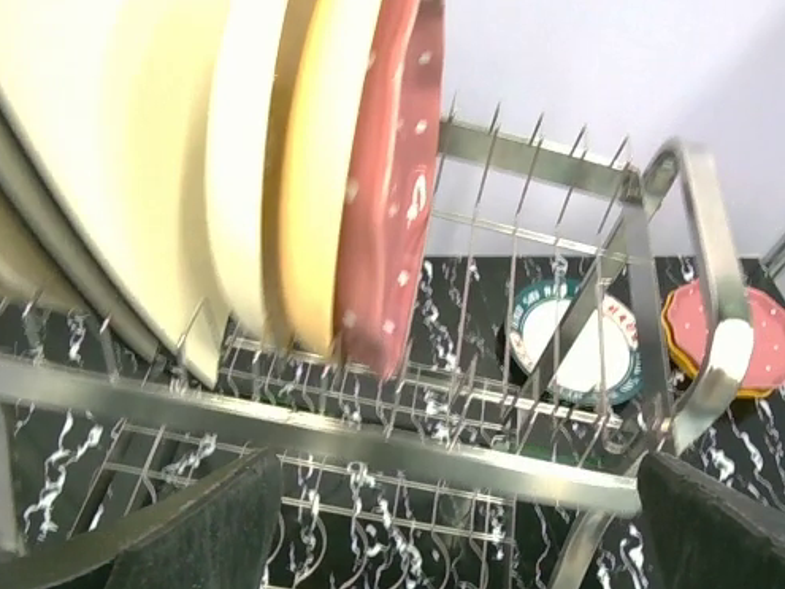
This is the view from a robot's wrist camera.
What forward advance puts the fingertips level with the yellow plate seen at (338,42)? 135mm or so.
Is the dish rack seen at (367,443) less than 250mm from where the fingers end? yep
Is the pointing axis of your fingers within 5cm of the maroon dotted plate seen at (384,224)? yep
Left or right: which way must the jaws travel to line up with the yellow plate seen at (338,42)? From what I can see, left.
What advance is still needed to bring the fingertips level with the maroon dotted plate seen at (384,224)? Around 109mm forward.
